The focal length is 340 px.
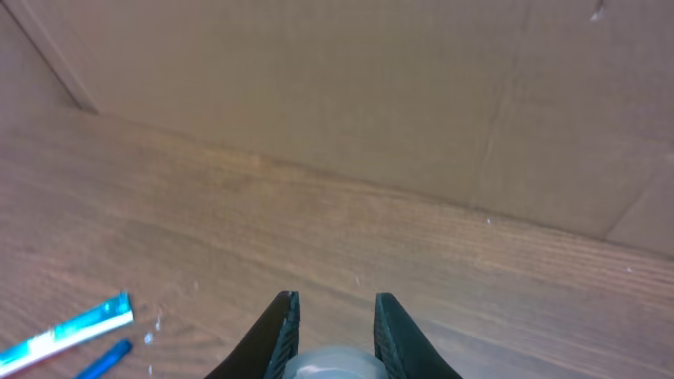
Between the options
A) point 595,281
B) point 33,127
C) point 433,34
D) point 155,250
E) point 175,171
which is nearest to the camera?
point 433,34

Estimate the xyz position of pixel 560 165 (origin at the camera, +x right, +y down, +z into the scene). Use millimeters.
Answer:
(223, -22, 333)

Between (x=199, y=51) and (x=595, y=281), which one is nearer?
(x=595, y=281)

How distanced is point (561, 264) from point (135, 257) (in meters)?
0.472

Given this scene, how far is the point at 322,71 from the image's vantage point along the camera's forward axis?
0.370 m

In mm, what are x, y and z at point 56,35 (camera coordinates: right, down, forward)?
(-431, -238, 526)

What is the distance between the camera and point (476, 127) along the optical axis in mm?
342

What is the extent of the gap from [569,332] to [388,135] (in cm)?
25.8

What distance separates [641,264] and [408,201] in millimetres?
247

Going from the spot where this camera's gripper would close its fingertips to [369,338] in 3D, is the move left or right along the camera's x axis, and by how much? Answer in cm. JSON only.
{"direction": "right", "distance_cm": 3.3}

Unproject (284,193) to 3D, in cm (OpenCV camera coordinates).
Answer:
(-6.6, 0.7, 45.8)

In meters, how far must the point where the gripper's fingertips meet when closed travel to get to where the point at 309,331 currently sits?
0.249

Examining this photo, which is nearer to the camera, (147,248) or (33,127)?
(147,248)

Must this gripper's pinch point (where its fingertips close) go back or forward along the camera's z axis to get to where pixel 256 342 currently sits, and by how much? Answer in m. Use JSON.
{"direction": "back", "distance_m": 0.029}

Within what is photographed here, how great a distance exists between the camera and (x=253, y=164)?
1.663 ft

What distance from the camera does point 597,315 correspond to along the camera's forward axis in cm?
31.5

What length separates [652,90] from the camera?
261 mm

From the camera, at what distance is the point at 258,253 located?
1.280ft

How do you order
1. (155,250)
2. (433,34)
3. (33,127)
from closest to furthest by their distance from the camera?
(433,34) → (155,250) → (33,127)

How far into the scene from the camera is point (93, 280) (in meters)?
0.376

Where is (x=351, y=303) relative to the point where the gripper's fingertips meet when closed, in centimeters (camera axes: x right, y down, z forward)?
(1.7, 8.0, 24.5)

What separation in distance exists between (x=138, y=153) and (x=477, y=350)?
1.778 feet

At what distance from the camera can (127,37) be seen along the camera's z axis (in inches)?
18.13

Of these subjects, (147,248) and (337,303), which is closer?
(337,303)

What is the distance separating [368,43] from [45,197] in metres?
0.493

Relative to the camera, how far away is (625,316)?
313 millimetres

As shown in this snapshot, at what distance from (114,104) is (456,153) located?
1.891 ft
